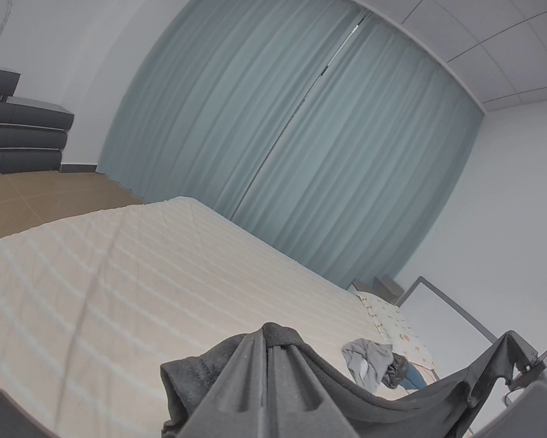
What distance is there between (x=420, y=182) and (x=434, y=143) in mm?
425

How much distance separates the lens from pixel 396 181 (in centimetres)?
158.2

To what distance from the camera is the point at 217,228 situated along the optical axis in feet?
3.671

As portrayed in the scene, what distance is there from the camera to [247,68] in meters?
1.446

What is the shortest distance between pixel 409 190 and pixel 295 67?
1465 millimetres

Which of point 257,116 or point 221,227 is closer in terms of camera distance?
point 221,227

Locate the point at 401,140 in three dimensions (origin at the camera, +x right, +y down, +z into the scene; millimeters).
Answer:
(1140, -717, 1519)

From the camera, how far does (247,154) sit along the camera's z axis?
5.153 feet

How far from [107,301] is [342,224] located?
5.433ft

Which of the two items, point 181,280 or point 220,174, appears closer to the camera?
point 181,280

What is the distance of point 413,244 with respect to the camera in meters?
1.695

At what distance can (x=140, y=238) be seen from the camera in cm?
60.7

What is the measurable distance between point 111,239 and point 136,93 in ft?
6.144

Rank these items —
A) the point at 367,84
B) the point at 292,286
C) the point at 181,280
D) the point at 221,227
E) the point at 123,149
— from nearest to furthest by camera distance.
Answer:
the point at 181,280 < the point at 292,286 < the point at 221,227 < the point at 367,84 < the point at 123,149

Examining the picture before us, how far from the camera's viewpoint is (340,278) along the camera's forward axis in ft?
5.734

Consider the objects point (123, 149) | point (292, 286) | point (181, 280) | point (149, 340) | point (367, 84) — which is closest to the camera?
point (149, 340)

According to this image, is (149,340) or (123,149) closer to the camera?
(149,340)

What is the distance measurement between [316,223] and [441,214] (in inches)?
52.05

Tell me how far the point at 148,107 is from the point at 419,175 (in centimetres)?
262.4

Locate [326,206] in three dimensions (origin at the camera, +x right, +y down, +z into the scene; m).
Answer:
(0.447, -0.105, 1.634)

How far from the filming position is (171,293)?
0.480 metres

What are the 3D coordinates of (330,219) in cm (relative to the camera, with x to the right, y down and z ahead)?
(48.9, 0.3, 165.1)

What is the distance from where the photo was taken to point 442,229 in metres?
1.498
